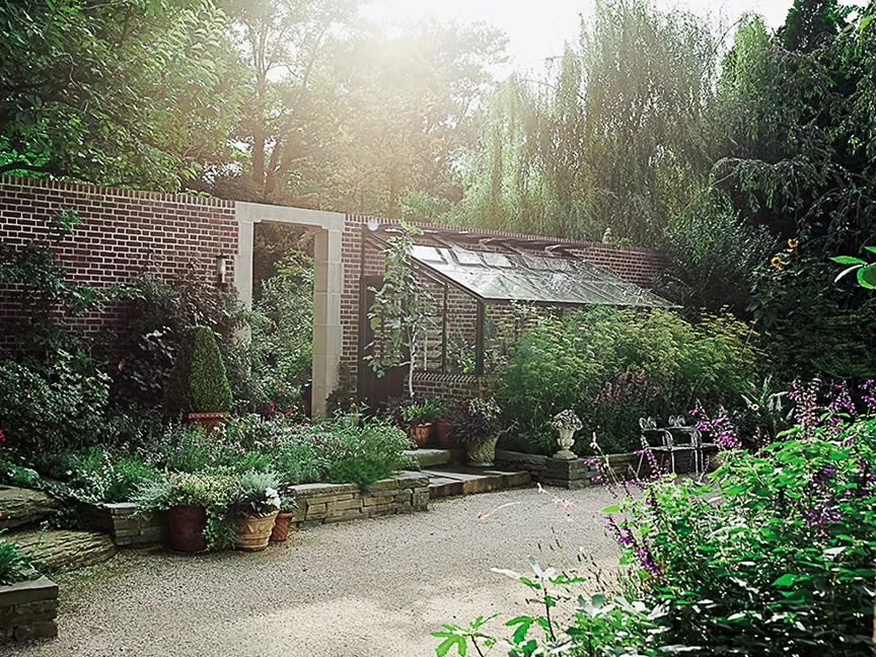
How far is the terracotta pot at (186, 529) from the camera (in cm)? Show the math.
Opposite edges: (187, 504), (187, 553)
Physical size ≈ 36.6 cm
Apparent size = 553 - 504 = 49 px
Focal length ≈ 980 px
Depth = focal length · physical size / apparent size = 980 · 36.6 / 49 = 732.0 cm
